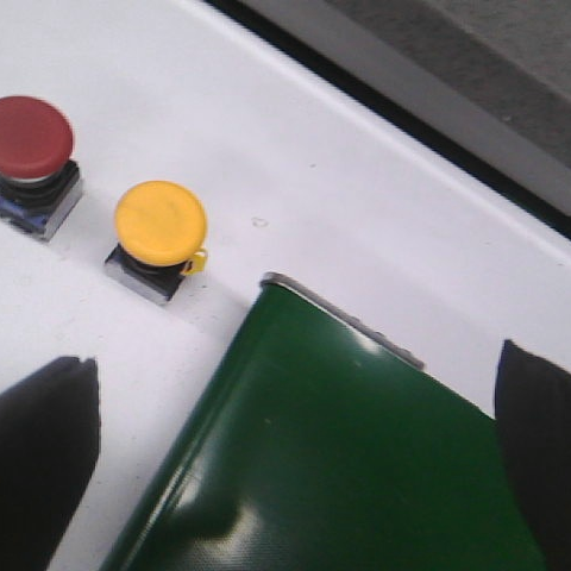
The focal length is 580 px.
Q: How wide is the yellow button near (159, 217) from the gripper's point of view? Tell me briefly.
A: My estimate is 37 mm.
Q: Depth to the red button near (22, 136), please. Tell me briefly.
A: It's 238 mm away.
